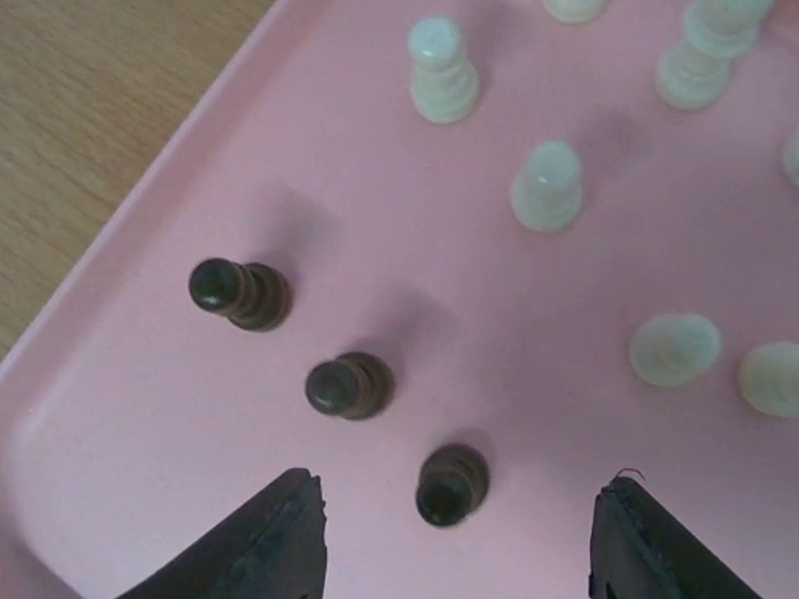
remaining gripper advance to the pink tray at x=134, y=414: 4.6 cm
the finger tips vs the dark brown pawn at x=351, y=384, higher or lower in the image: lower
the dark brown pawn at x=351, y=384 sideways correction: 2.2 cm to the left
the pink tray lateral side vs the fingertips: left
